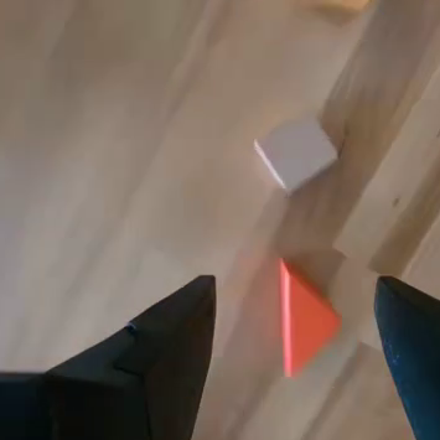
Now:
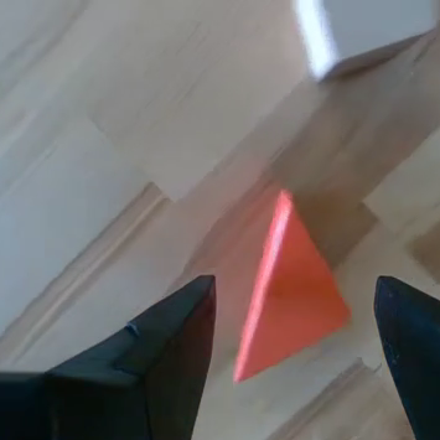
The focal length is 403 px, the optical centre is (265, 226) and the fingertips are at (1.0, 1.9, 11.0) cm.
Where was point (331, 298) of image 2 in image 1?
[328, 314]
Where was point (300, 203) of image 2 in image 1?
[294, 261]
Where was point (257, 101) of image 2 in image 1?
[248, 214]
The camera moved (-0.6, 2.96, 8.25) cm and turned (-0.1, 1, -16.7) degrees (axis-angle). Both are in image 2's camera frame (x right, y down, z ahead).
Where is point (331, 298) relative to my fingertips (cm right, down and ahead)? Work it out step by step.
Match in image 1: (328, 314)
Lens distortion: small
With the camera's turn undone = (328, 314) rotated by (0.1, -1, 16.7) degrees = (293, 326)
Disparity in x = 293 - 331 = -38 px
Pixels from centre = 293 - 265 = 28 px
Depth = (focal length · move right - pixels from centre · move ahead) / disparity = (403 · (-0.6) - 28 · 8.25) / (-38) = (-241.8 - 231) / (-38) = -472.8 / (-38) = 12.4 cm
Right of the camera = (x - centre x) · depth / focal length = (331 - 265) · 12.4 / 403 = 2.0 cm
Down from the camera = (y - centre y) · depth / focal length = (298 - 226) · 12.4 / 403 = 2.2 cm
Offset = (right, down, depth) - fingertips = (2.0, 2.2, 12.4) - (1.0, 1.9, 11.0) = (1.0, 0.3, 1.4) cm
Would the fingertips close on that exact spot? maybe
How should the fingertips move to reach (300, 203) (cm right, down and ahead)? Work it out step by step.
Match in image 1: (294, 261)
Lens distortion: small
With the camera's turn undone = (294, 261) rotated by (0.1, -1, 16.7) degrees = (276, 266)
Disparity in y = 266 - 203 = 63 px
Pixels from centre = 266 - 226 = 40 px
Depth = (focal length · move down - pixels from centre · move ahead) / disparity = (403 · 2.96 - 40 · 8.25) / 63 = (1192.88 - 330) / 63 = 862.88 / 63 = 13.7 cm
Right of the camera = (x - centre x) · depth / focal length = (300 - 265) · 13.7 / 403 = 1.2 cm
Down from the camera = (y - centre y) · depth / focal length = (203 - 226) · 13.7 / 403 = -0.8 cm
Offset = (right, down, depth) - fingertips = (1.2, -0.8, 13.7) - (1.0, 1.9, 11.0) = (0.2, -2.7, 2.7) cm
Would the fingertips close on that exact spot? no
